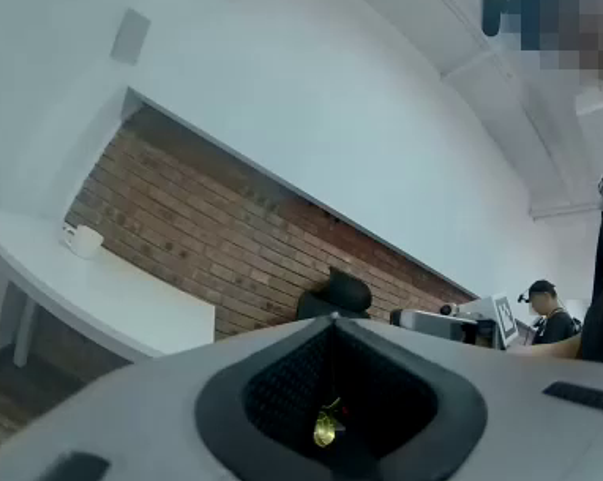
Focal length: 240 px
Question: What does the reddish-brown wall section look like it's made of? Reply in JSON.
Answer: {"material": "brick"}

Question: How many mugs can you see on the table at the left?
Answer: There is one mug on it.

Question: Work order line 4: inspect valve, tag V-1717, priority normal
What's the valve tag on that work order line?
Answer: The valve tag is V-1717.

Question: Could you check which is nearer to the camera, the white table near (125, 298) or the point at (308, 294)?
Answer: The white table near (125, 298) is in front.

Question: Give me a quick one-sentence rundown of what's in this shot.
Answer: A tilted wide-angle view of a white room with a brick wall section, a white table with a mug on it, a black-rimmed opening in a pale surface up front, and a person in a dark cap off to the right.

